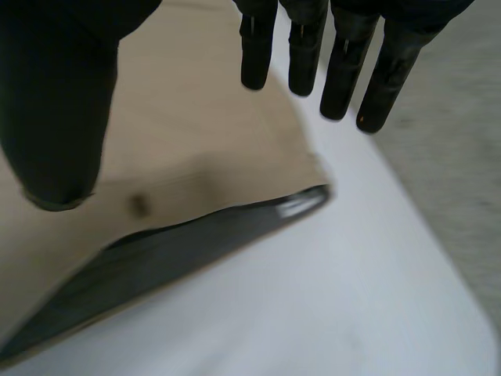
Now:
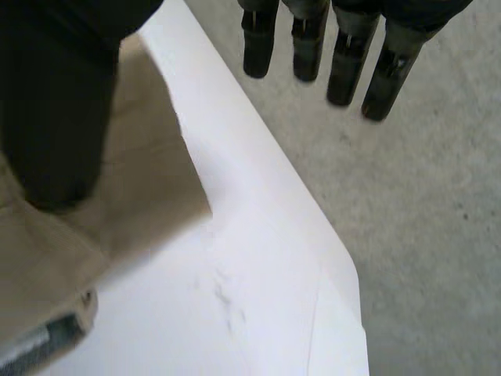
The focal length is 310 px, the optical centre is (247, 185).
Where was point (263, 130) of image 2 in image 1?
[397, 192]
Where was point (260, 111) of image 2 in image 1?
[395, 174]
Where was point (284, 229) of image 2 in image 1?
[409, 290]
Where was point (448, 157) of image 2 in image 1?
out of view
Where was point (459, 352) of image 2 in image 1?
out of view
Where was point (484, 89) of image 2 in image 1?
out of view
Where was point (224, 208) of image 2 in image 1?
[356, 271]
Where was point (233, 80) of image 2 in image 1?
[371, 147]
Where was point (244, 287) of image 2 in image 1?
[368, 336]
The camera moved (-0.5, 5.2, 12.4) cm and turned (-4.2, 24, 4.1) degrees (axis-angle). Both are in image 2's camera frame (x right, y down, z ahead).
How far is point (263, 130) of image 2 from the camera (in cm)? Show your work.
Match in image 1: (397, 192)
Lens distortion: small
Without the rotation = (397, 192) rotated by (4.2, -24, -4.1) degrees = (256, 164)
Shift in y = 164 - 130 = 34 px
Pixels from centre = 164 - 185 = -21 px
Depth = (focal length * move down - pixels from centre * move ahead) / shift = (310 * 5.2 - (-21) * 12.4) / 34 = (1612 - (-260.4)) / 34 = 1872.4 / 34 = 55.1 cm
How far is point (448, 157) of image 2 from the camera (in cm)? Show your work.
Match in image 1: out of view, so can't triangulate
Depth by eye: about 50.6 cm
